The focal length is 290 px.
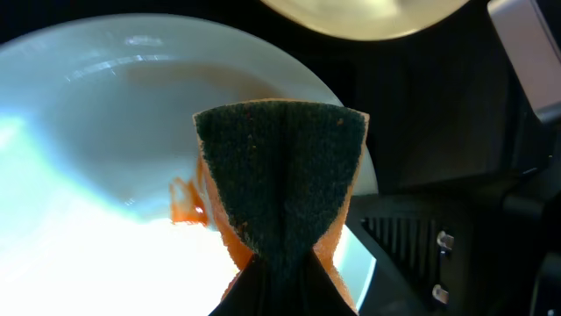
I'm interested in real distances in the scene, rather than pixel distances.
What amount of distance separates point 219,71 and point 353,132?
0.073 m

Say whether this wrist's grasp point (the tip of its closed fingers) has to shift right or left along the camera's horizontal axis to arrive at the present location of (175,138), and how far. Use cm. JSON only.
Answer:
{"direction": "left", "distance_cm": 4.8}

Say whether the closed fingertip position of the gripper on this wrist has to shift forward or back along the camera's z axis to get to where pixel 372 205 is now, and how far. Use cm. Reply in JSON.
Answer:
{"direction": "forward", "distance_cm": 4.4}

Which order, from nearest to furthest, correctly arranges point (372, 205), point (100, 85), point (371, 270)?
point (100, 85) < point (372, 205) < point (371, 270)

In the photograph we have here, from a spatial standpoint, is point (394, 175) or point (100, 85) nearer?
point (100, 85)

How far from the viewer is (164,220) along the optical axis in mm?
132

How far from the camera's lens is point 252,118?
0.081 m

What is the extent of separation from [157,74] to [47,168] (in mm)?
59

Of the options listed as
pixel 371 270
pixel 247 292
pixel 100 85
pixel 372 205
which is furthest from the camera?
pixel 371 270

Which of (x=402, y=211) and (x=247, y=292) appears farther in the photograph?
(x=402, y=211)

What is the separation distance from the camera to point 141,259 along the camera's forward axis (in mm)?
129

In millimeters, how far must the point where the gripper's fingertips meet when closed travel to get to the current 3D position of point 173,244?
63

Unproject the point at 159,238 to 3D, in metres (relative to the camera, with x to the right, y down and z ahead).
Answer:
(-0.057, 0.037, 0.131)

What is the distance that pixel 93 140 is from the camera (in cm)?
12.2

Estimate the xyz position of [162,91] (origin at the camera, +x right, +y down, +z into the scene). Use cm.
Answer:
(-5.2, -2.9, 12.4)

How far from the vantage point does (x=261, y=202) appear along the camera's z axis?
3.08 inches

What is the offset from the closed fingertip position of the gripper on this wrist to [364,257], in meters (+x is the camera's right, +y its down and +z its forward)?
(0.048, 0.024, 0.071)

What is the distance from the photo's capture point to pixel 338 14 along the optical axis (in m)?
0.134

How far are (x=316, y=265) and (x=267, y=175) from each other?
0.027 metres

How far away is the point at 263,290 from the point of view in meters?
0.067

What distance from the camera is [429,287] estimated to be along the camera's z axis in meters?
0.111

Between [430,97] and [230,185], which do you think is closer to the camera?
[230,185]

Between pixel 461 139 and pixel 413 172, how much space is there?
0.043 m

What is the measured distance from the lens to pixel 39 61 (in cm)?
10.2

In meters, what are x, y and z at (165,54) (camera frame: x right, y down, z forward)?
(-0.048, -0.042, 0.116)

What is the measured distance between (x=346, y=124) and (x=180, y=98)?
0.080m

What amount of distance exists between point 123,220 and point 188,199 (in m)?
0.030
